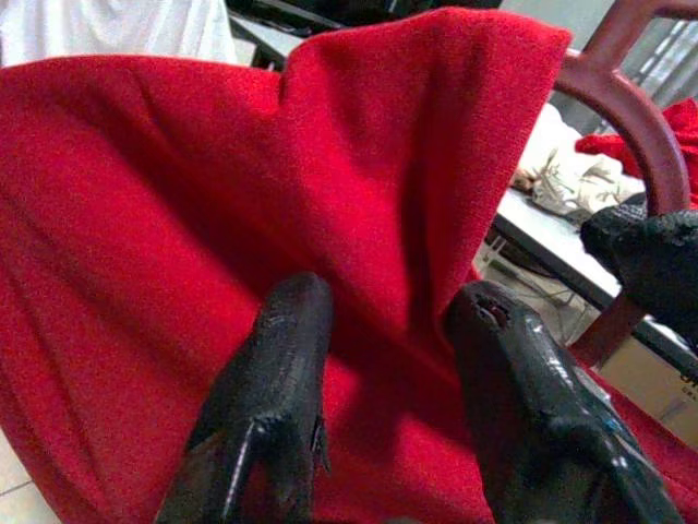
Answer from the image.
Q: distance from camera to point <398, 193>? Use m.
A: 0.099 m
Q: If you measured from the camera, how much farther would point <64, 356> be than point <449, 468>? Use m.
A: 0.031 m
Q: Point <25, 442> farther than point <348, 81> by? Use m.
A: 0.046 m
